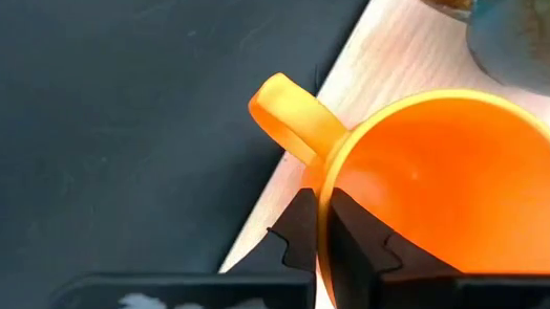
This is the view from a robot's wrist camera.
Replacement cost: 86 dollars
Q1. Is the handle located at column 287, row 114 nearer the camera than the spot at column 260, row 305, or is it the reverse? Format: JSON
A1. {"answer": "spot at column 260, row 305"}

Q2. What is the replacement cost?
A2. The replacement cost is 86 dollars.

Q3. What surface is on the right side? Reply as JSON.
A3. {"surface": "light wood-look surface"}

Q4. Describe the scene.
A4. A dark gripper is closed around the rim of an orange cup with a handle. The cup is over a pale wood-look surface, next to a large dark area on the left. Part of a bluish-grey, rounded object shows in the top right corner.

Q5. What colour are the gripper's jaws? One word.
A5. Black

